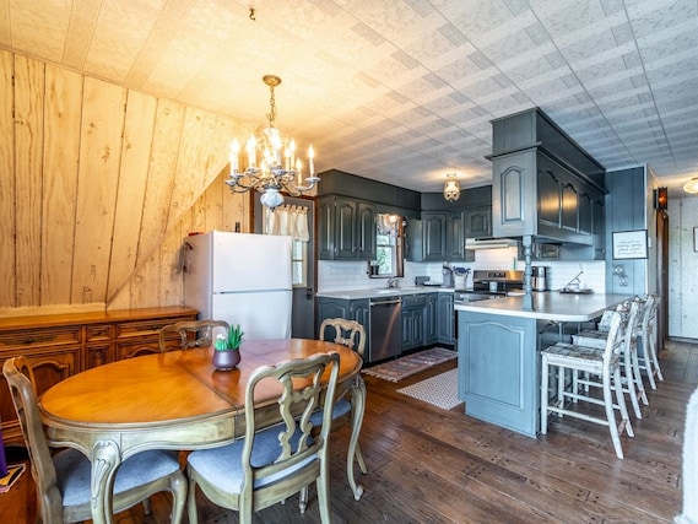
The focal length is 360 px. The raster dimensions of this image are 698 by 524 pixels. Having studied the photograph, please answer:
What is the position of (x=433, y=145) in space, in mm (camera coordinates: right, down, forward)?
(886, -1213, 3671)

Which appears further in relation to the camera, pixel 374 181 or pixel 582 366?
pixel 374 181

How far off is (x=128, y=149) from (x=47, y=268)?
4.01ft

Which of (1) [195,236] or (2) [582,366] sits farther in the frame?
(1) [195,236]

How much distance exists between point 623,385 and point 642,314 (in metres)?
0.84

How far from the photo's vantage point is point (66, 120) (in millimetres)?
2351

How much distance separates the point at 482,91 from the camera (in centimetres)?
254

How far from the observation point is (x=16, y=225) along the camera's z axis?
2596mm

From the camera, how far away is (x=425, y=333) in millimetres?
5266

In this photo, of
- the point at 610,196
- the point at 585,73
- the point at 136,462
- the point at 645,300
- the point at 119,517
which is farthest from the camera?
the point at 610,196

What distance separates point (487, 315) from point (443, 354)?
2.31 metres

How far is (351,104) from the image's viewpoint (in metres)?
2.77

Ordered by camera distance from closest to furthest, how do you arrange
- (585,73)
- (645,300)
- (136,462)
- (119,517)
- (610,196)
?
(136,462) → (119,517) → (585,73) → (645,300) → (610,196)

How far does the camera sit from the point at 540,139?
9.29 feet

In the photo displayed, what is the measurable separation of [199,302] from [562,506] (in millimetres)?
3122

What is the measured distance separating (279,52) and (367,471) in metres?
2.59

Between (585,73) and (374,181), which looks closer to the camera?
(585,73)

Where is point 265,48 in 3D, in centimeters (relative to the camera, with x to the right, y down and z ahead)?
(-47, -123, 207)

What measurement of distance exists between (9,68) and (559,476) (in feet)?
13.1

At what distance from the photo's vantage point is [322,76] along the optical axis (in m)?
2.37

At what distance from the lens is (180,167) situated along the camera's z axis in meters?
2.94

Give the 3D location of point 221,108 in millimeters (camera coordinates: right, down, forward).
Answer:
(-983, -1189, 2804)

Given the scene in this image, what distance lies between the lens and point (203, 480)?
1.52m
